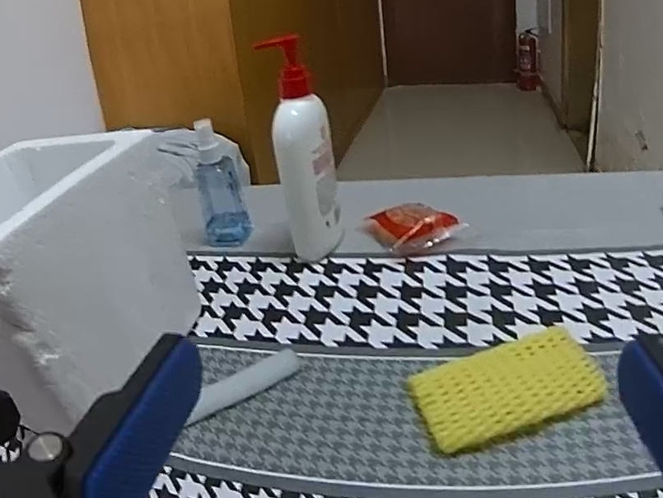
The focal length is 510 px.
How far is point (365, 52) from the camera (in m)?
3.263
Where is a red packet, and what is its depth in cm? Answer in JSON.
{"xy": [413, 227], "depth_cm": 45.4}
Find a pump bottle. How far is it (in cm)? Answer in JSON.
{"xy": [307, 177], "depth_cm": 42.1}
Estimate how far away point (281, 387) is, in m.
0.316
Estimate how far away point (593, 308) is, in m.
0.363
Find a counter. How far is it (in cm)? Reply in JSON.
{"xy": [491, 284], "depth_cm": 40.4}
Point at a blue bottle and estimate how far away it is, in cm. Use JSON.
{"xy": [221, 198], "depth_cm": 47.7}
